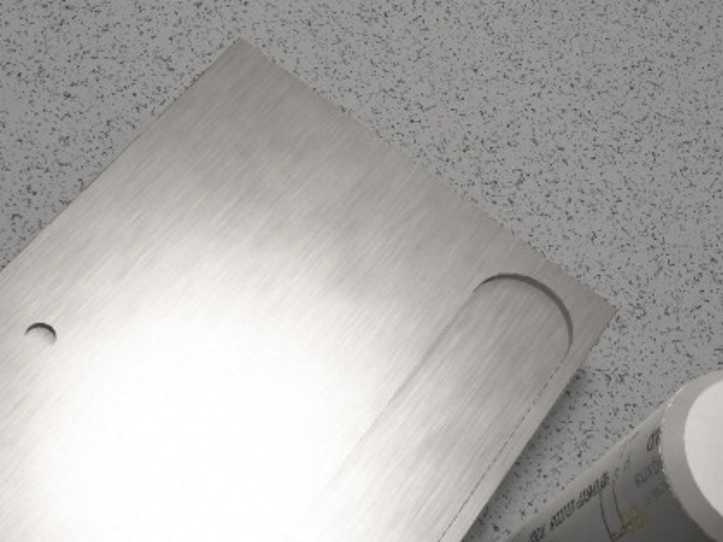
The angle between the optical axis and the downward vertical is 33°.
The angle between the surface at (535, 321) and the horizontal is 0°.
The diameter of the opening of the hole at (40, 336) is 1cm.
